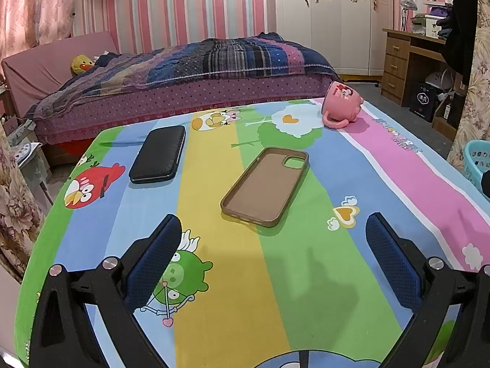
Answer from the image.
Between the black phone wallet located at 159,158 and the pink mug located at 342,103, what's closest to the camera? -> The black phone wallet.
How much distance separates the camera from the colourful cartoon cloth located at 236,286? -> About 180 mm.
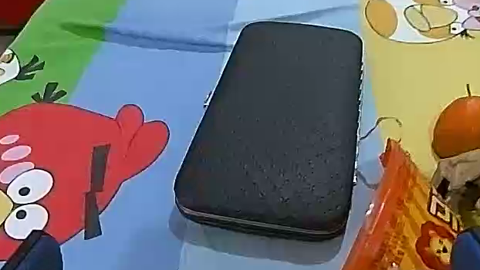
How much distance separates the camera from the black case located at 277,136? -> About 235 mm.
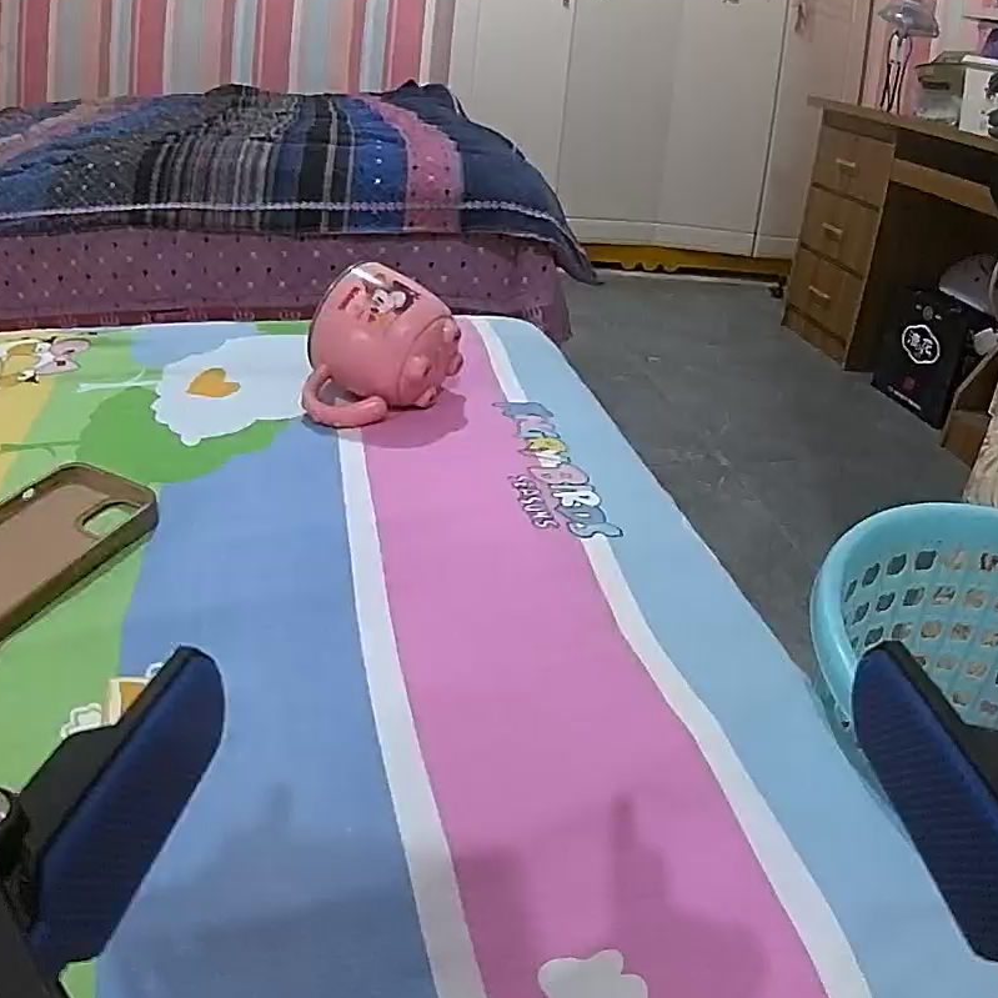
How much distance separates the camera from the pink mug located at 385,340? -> About 426 mm.
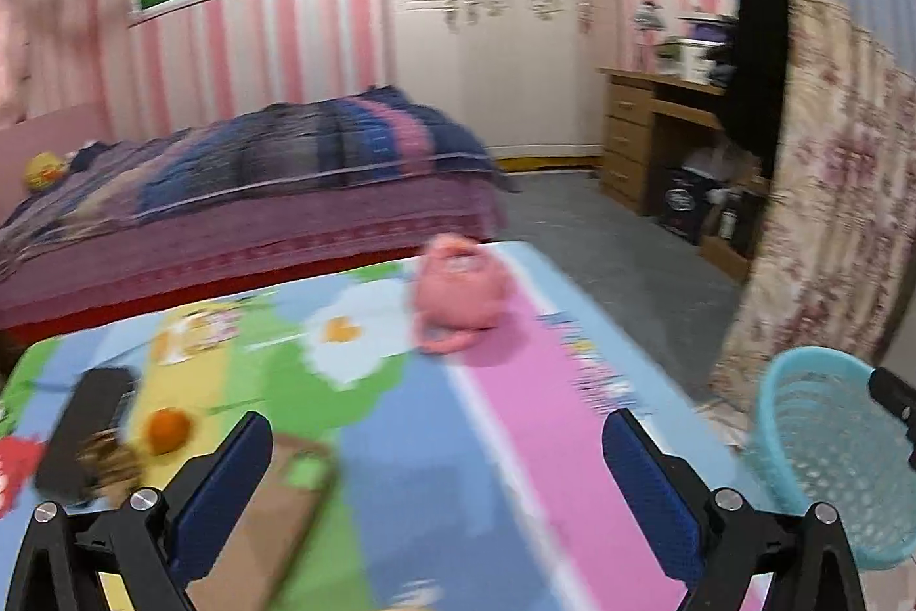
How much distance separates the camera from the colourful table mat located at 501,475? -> About 238 mm.
